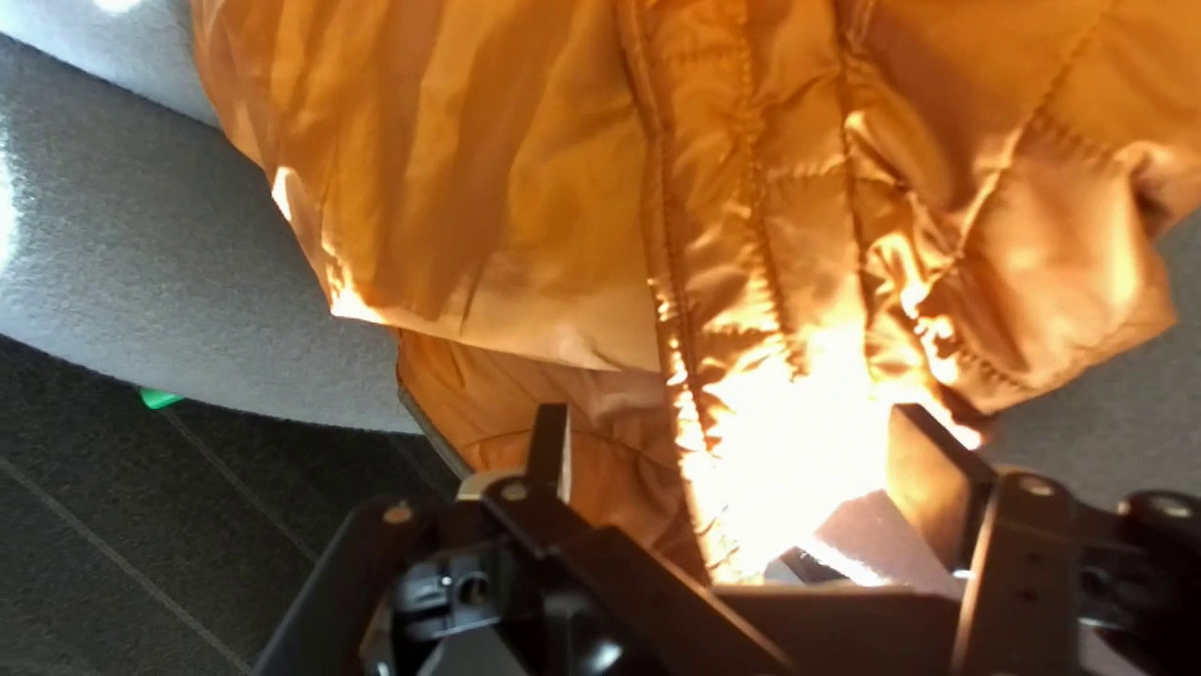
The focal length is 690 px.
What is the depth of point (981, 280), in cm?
17.2
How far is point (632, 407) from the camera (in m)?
0.269
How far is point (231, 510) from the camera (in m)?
0.797
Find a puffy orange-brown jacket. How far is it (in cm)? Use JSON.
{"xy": [723, 219], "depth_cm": 17.8}
